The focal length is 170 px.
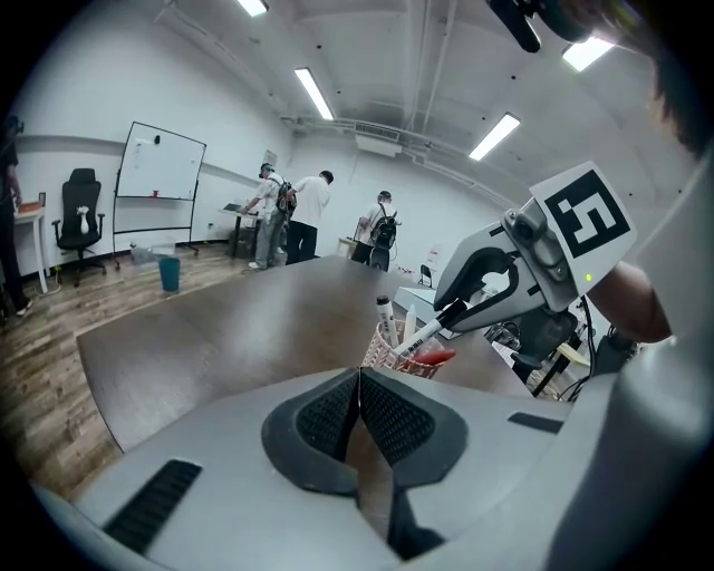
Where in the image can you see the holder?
[406,354]

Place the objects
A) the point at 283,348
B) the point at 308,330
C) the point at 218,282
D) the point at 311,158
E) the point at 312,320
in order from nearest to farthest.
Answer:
the point at 283,348 < the point at 308,330 < the point at 312,320 < the point at 218,282 < the point at 311,158

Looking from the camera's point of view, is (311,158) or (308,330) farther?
(311,158)

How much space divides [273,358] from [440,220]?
159.94 inches

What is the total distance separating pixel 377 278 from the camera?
0.869 meters

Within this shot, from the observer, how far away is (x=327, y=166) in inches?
139.05

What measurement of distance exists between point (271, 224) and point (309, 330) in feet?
8.325

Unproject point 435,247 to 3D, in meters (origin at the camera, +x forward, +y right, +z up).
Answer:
(3.563, 1.739, 0.867)

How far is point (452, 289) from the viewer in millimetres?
170

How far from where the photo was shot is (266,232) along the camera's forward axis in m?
2.299

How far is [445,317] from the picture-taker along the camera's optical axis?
0.176m

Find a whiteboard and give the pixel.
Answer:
(163, 177)

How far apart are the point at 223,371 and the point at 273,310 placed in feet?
0.554

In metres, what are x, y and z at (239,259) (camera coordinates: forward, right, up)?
(2.538, -2.055, 0.450)

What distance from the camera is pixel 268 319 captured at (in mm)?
286

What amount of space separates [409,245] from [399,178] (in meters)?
1.550

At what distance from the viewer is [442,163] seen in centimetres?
295.5

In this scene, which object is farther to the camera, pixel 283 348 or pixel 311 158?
pixel 311 158

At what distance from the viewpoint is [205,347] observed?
0.571 ft
